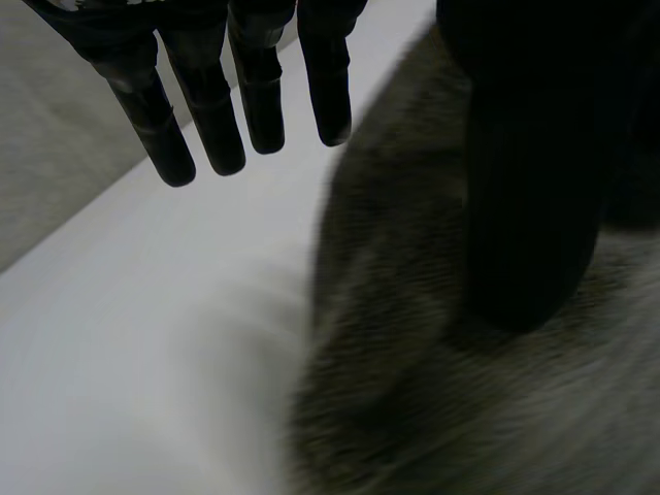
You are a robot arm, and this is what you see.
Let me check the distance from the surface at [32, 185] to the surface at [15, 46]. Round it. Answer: Approx. 17cm.
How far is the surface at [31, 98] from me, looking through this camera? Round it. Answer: Approx. 51cm.
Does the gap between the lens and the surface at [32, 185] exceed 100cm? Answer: Nope.
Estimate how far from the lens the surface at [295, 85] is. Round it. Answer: Approx. 61cm.
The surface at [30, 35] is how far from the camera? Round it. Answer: Approx. 50cm.
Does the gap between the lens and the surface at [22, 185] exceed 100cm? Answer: Nope.
